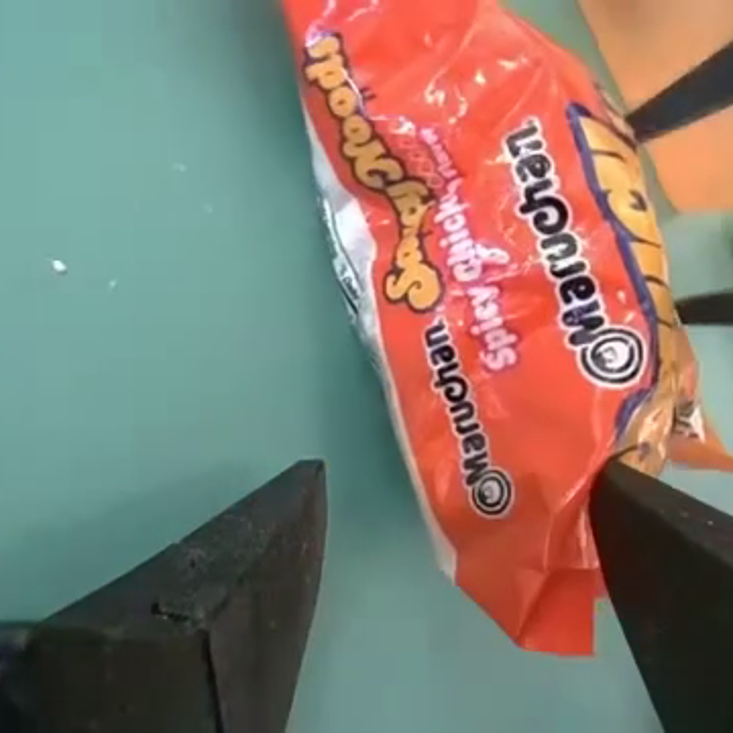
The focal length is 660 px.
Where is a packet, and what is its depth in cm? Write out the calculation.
Pixel: (501, 257)
Opposite edges: (370, 350), (662, 246)
Apparent span = √((662 - 370)² + (350 - 246)²) = 310 px
True span ≈ 5.5 cm
Distance from the camera = focal length × true span / apparent span = 660 × 5.5 / 310 = 11.7 cm
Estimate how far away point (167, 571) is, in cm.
6.7
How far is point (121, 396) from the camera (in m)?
0.100
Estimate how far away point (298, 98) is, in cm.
13.6
